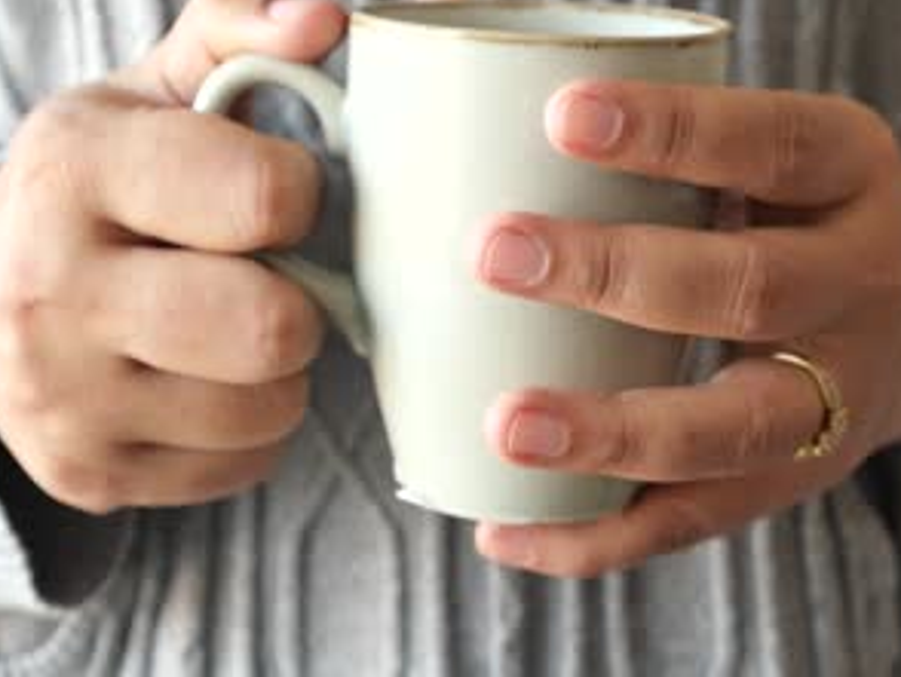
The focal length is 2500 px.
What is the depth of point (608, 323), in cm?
47.1
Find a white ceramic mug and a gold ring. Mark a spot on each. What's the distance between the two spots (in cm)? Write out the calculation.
White ceramic mug: at (445, 185), depth ~ 46.0 cm
Gold ring: at (828, 405), depth ~ 49.8 cm
Gap in the image plane ~ 8.8 cm
Depth gap = 49.8 - 46.0 = 3.8 cm
Distance = sqrt(gap in the image plane**2 + depth gap**2) = sqrt(8.8**2 + 3.8**2) = 9.6 cm
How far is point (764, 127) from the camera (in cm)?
47.2
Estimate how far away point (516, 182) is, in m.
0.457
